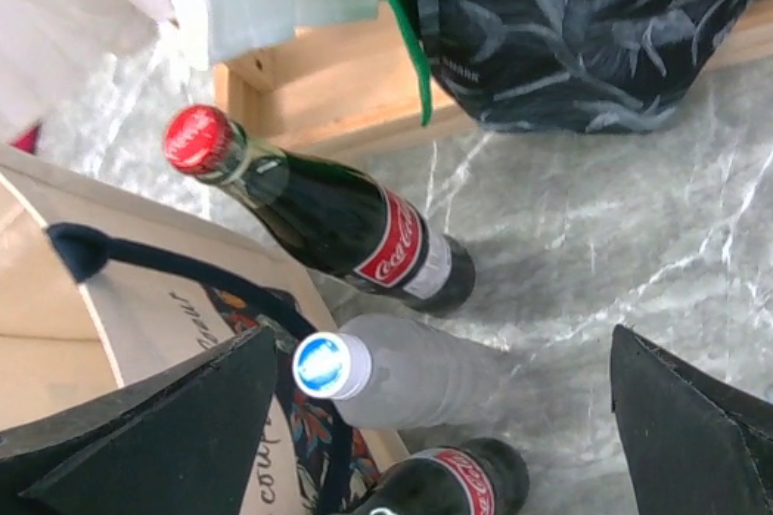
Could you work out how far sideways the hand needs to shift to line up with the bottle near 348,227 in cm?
left by 5
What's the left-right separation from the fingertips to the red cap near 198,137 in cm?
left by 9
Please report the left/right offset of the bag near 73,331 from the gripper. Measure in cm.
left by 27
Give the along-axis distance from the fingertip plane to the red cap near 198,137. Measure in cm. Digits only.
9
